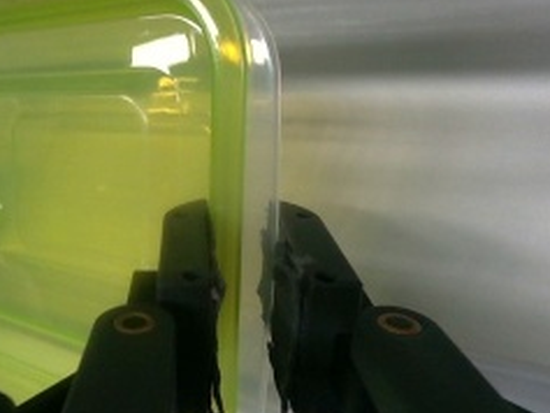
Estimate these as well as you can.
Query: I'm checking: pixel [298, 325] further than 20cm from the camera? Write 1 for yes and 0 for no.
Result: 0
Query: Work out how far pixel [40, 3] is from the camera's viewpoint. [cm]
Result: 11.4
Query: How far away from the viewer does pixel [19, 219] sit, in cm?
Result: 15.2
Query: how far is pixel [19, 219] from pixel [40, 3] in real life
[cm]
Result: 7.0
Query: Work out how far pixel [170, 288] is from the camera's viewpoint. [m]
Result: 0.071
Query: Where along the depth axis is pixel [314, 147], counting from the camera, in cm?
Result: 16.6
